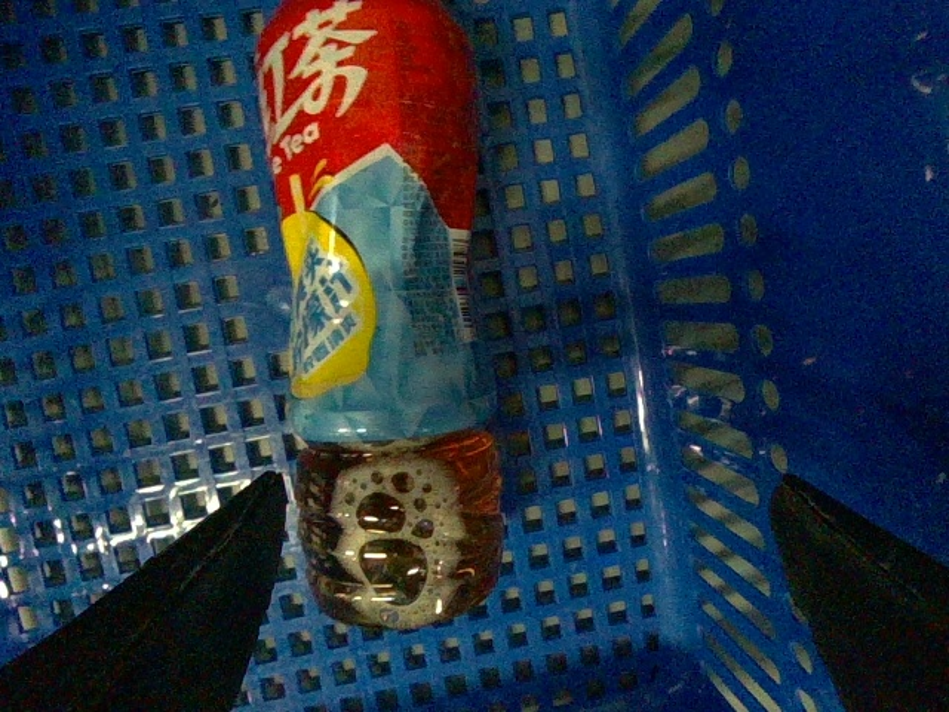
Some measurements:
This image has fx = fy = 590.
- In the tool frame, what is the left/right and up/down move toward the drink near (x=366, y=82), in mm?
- Left: 35 mm, up: 57 mm
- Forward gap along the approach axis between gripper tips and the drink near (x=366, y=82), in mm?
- 87 mm
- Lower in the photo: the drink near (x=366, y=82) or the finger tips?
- The finger tips
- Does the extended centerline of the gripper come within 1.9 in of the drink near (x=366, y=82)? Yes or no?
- No
